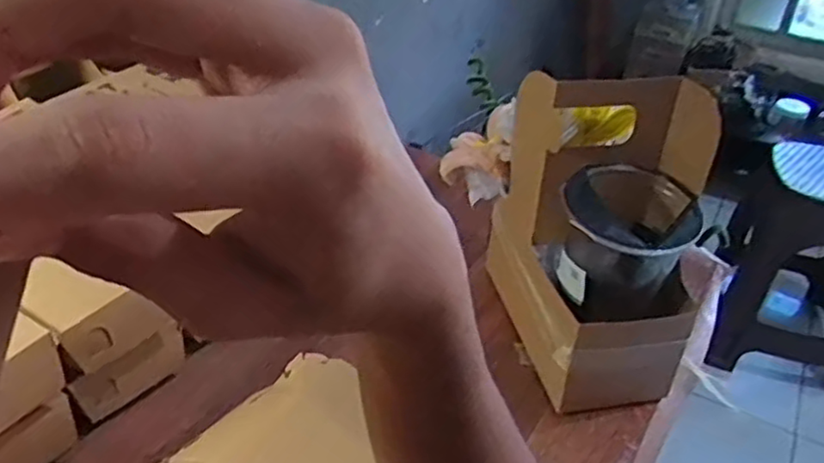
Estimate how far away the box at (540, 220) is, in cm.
51.4
